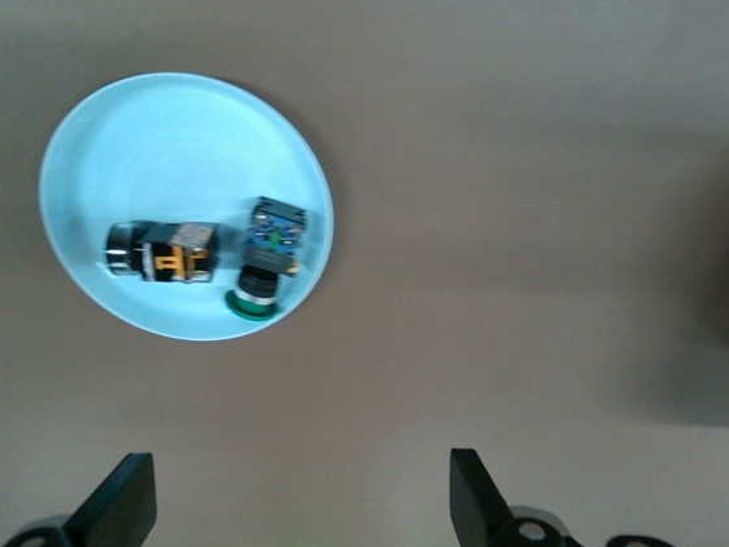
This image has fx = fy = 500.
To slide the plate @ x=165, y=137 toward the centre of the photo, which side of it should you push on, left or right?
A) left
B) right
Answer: A) left
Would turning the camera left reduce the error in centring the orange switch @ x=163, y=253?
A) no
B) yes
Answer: B) yes
